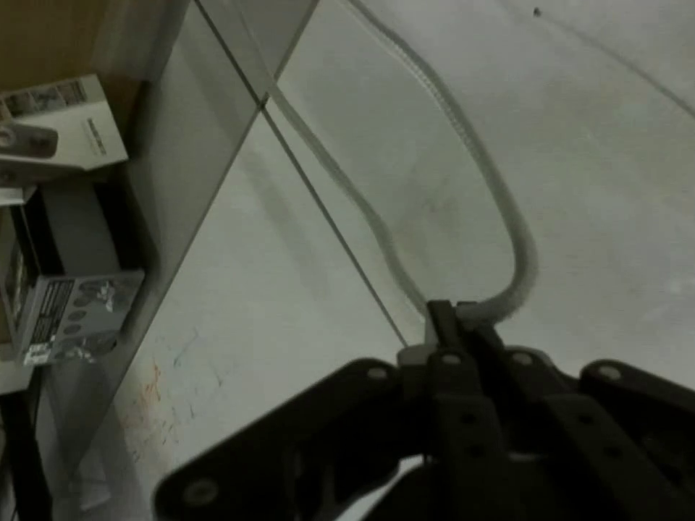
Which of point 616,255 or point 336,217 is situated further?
point 336,217

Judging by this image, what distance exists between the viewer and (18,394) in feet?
4.230

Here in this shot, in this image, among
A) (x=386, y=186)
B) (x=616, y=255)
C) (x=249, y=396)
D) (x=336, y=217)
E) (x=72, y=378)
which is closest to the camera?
(x=616, y=255)

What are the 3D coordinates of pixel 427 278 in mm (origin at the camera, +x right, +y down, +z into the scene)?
(66, 15, 436)

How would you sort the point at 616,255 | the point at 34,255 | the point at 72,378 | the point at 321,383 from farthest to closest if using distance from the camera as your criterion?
the point at 72,378 → the point at 34,255 → the point at 616,255 → the point at 321,383

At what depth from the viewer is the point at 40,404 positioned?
1.487 metres

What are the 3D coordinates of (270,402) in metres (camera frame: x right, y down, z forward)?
(-0.091, 0.168, 0.628)

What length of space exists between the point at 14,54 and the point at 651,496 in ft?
2.658

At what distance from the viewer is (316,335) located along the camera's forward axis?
554 mm

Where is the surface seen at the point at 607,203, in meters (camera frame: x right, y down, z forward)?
(0.159, -0.035, 0.322)

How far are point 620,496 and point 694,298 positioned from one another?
0.872 feet

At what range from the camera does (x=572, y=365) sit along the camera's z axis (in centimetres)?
34.9

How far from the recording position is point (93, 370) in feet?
3.689

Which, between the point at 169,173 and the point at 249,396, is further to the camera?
the point at 169,173

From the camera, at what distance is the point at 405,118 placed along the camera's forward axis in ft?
1.451

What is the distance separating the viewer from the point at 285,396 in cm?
60.4

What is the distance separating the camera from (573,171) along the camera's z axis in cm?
33.6

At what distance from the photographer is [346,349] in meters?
0.520

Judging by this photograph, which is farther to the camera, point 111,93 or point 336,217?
point 111,93

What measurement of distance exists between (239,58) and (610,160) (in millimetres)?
459

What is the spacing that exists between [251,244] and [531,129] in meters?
0.373

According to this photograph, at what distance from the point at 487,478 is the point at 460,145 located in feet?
1.147

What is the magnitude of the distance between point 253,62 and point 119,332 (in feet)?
1.749
